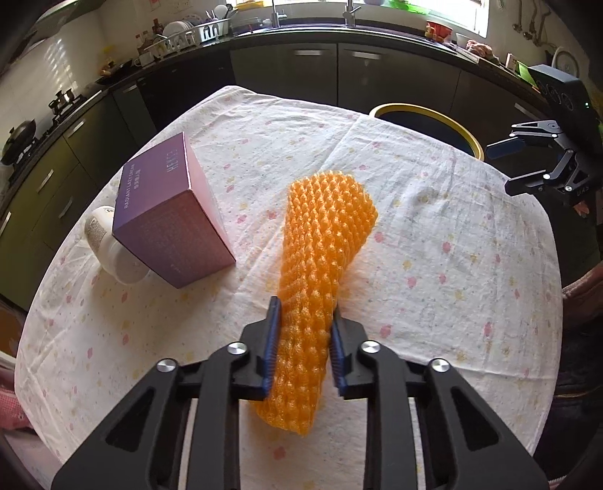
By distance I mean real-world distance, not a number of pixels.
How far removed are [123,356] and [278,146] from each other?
260 millimetres

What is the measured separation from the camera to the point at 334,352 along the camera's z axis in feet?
0.285

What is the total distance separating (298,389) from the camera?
0.083 meters

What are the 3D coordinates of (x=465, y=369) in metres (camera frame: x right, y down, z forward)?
(0.114, 0.084, 0.113)

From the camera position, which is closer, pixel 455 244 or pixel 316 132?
pixel 455 244

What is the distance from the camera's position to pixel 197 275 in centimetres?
15.9

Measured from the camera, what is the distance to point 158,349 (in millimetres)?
135

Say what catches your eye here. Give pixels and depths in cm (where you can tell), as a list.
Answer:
- purple box [170, 222]: 11.2 cm
- tablecloth [433, 264]: 15.7 cm
- white bottle [109, 245]: 13.4 cm
- orange foam net [320, 264]

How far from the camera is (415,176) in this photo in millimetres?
209

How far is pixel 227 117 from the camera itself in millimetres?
297

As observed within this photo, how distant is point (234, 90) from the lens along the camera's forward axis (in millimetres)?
324

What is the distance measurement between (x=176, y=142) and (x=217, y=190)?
82 millimetres

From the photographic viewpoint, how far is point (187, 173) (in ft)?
0.361

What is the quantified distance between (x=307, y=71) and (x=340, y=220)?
785 millimetres

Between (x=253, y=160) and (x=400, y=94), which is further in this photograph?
(x=400, y=94)

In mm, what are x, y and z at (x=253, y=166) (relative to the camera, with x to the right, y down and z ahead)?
(-47, -86, 228)

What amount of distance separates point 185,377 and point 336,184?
128 mm

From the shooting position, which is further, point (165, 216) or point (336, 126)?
point (336, 126)
